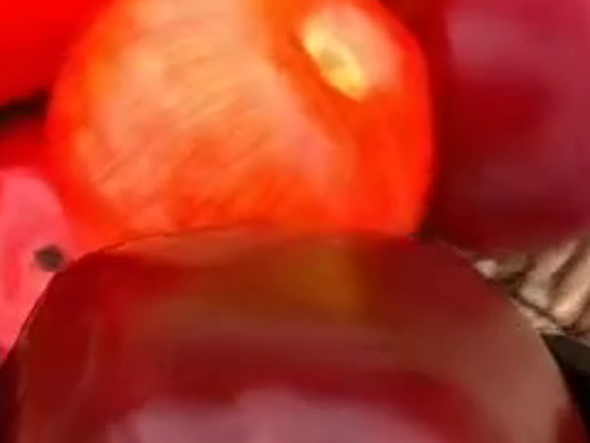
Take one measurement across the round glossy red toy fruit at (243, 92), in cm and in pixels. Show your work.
Real span ≈ 6.5 cm
Opposite edges: (53, 101), (424, 84)
Apparent span = √((424 − 53)² + (101 − 84)²) = 371 px
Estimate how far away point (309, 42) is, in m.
0.125
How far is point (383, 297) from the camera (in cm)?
7.9
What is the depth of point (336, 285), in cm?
7.9
